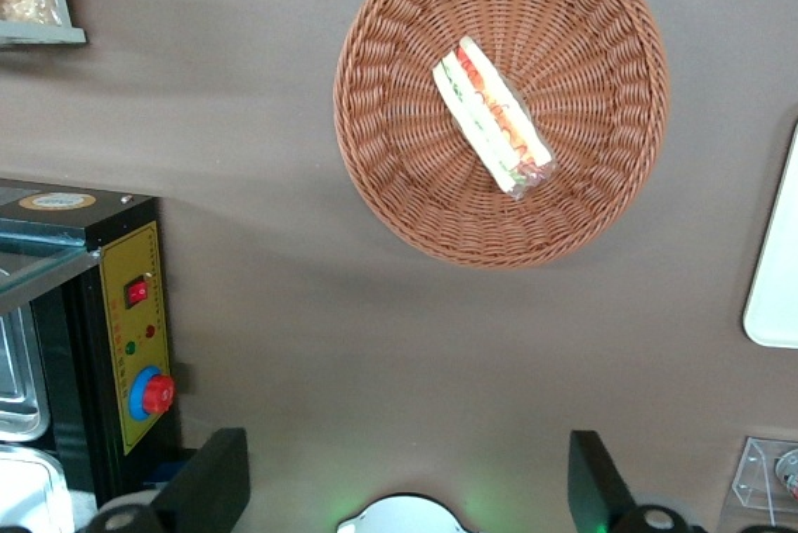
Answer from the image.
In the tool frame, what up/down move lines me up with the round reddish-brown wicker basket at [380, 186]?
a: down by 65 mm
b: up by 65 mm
b
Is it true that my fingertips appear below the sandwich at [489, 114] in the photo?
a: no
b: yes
b
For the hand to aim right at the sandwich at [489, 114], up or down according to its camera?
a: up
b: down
a
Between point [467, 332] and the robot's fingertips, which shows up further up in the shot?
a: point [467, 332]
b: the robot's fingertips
a
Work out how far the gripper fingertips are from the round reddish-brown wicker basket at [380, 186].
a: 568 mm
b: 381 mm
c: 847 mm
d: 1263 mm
b
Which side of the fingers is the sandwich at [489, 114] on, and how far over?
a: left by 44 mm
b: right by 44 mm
b
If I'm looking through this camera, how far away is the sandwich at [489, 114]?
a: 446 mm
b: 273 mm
a
